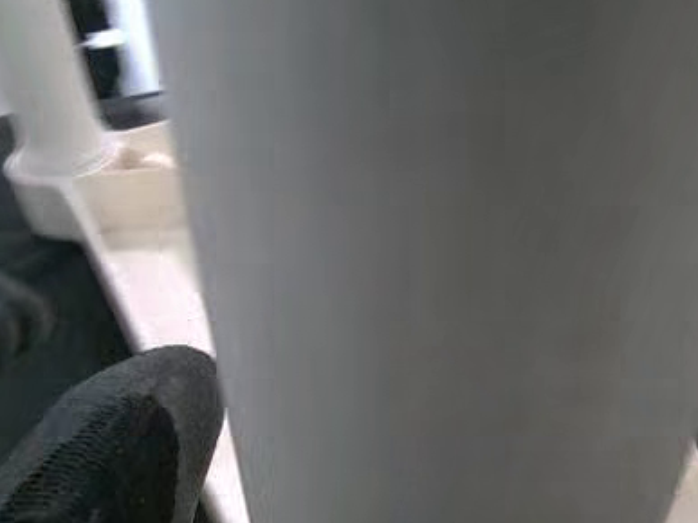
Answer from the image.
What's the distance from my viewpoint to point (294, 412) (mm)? 59 mm
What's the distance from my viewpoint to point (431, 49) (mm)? 40 mm
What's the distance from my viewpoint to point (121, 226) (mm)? 328 mm
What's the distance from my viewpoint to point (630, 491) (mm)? 62 mm
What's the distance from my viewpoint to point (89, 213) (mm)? 326 mm
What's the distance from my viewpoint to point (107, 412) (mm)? 76 mm
